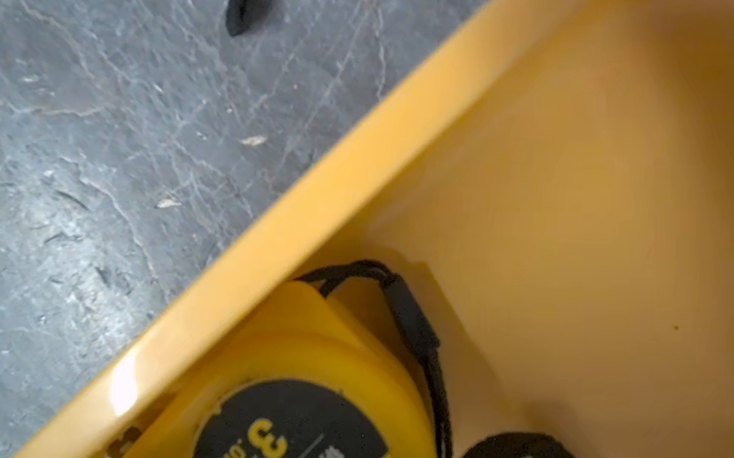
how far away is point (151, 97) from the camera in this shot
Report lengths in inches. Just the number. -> 4.4
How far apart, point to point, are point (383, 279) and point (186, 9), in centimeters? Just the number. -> 7.1
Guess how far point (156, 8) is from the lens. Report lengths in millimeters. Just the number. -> 108
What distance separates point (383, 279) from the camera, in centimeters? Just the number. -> 11.4
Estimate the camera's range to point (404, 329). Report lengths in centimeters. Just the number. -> 11.4
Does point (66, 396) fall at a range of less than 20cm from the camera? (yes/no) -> yes
